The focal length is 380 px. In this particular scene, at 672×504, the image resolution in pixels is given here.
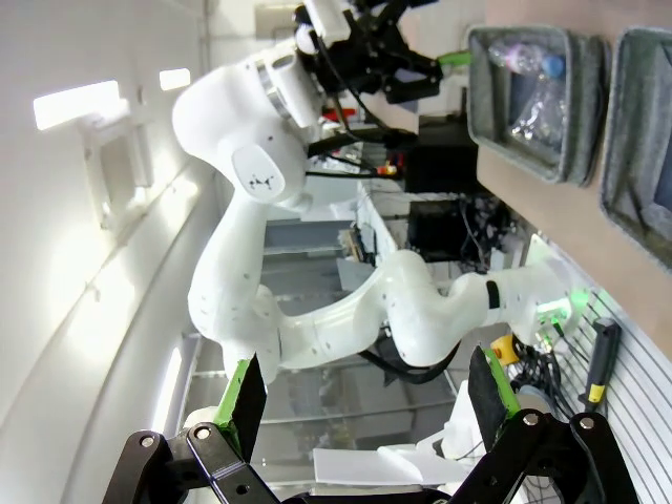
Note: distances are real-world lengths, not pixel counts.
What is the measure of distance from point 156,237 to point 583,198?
3.282 meters

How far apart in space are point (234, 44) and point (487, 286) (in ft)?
17.606

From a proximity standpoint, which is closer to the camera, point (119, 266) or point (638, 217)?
point (638, 217)

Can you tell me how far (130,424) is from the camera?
7.334 feet

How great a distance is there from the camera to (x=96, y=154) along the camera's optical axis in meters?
2.097

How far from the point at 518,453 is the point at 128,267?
9.554ft

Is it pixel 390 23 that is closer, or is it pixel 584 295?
pixel 390 23

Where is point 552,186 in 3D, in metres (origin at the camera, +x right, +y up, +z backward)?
(0.349, 0.119, -0.555)

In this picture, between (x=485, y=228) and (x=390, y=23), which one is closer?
(x=390, y=23)

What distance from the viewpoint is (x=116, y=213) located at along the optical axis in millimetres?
2387

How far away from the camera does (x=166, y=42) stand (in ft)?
10.714

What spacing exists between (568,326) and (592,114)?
0.469 m

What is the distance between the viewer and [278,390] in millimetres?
3376

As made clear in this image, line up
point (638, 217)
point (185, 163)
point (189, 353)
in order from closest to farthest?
point (638, 217)
point (189, 353)
point (185, 163)

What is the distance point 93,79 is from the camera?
2.002 meters

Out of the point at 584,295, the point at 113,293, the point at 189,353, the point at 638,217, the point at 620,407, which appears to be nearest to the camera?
the point at 638,217

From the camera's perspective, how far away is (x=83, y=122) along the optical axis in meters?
1.921

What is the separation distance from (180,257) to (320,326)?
3.448 meters

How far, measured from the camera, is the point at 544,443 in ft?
0.307

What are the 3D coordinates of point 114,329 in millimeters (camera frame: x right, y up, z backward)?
(-1504, -468, -2221)

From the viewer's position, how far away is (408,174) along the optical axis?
168.5cm

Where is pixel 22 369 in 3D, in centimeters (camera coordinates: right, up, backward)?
(-147.5, -51.1, -127.7)

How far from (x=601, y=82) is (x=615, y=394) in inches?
21.57
